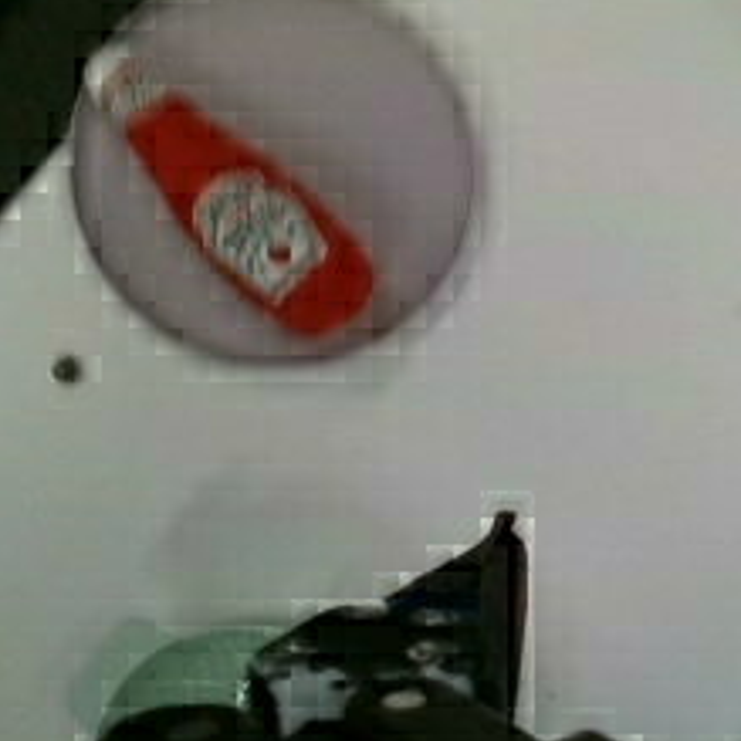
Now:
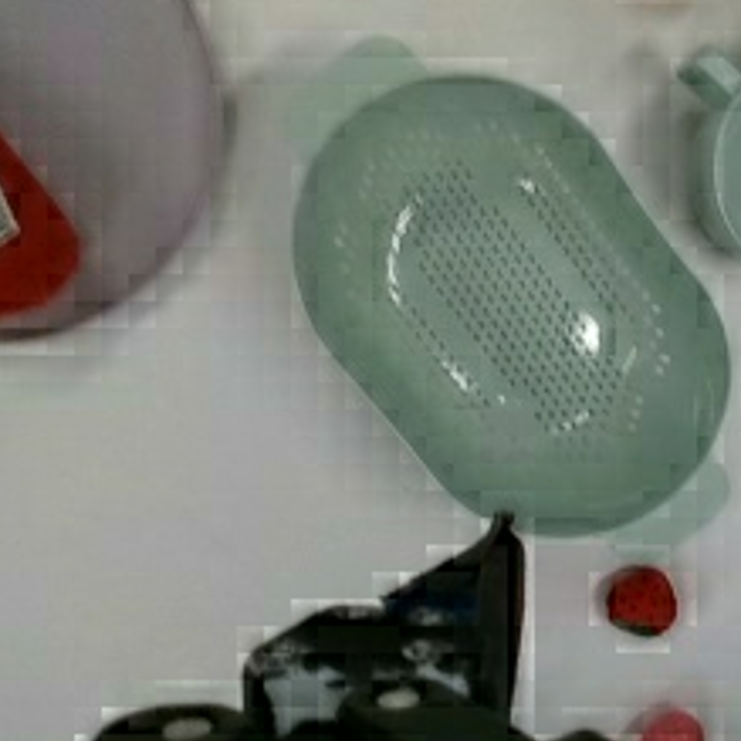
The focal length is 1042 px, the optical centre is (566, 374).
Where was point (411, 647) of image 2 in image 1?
on the gripper
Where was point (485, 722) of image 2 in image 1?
on the gripper
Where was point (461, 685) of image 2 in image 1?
on the gripper
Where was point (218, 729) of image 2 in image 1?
on the gripper
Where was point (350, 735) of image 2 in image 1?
on the gripper
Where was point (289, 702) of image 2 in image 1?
on the gripper
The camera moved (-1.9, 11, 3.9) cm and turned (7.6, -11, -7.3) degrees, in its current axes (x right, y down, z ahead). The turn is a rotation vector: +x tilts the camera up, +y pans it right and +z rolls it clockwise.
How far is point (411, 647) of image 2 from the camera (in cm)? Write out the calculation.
In image 1: it moves with the camera, so can't triangulate
Depth by eye ~ 11.6 cm
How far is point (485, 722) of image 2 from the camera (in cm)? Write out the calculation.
In image 1: it moves with the camera, so can't triangulate
Depth by eye ~ 10.0 cm
